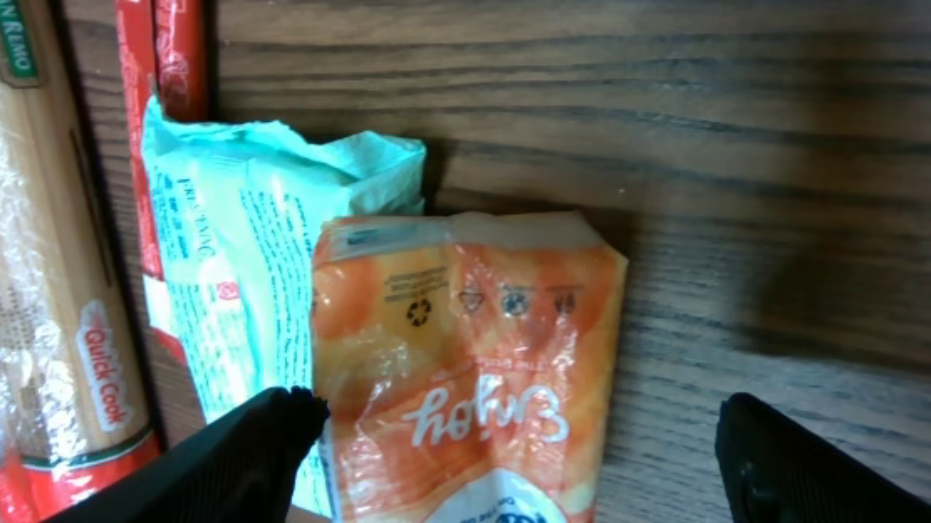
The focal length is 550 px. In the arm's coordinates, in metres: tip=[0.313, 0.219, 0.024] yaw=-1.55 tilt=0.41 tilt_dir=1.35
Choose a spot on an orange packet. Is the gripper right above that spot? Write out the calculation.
Orange packet: at (470, 372)
Where the gripper would land: (517, 410)
Gap right in the picture ≈ -0.009 m
Gap up in the picture ≈ 0.006 m
Picture right, in the arm's axes = (cos(yaw), sin(yaw)) = (cos(-1.55), sin(-1.55)) = (0.021, -1.000)
Picture up, in the arm's axes = (-sin(yaw), cos(yaw)) = (1.000, 0.021)
Move = gap right · picture right + gap up · picture up = -0.009 · (0.021, -1.000) + 0.006 · (1.000, 0.021) = (0.006, 0.009) m
Target = tip + move = (0.313, 0.219) + (0.006, 0.009) = (0.319, 0.228) m
Distance to move = √(0.006² + 0.009²) = 0.011 m
Lined up (within 0.02 m)? 0.011 < 0.02, so yes
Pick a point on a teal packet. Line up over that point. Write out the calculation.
Teal packet: at (232, 238)
Where the gripper would land: (517, 410)
Gap right in the picture ≈ -0.073 m
Gap up in the picture ≈ 0.019 m
Picture right, in the arm's axes = (cos(yaw), sin(yaw)) = (cos(-1.55), sin(-1.55)) = (0.021, -1.000)
Picture up, in the arm's axes = (-sin(yaw), cos(yaw)) = (1.000, 0.021)
Move = gap right · picture right + gap up · picture up = -0.073 · (0.021, -1.000) + 0.019 · (1.000, 0.021) = (0.017, 0.073) m
Target = tip + move = (0.313, 0.219) + (0.017, 0.073) = (0.330, 0.292) m
Distance to move = √(0.017² + 0.073²) = 0.075 m
Lined up to begin with (within 0.02 m)? 0.075 ≥ 0.02, so no
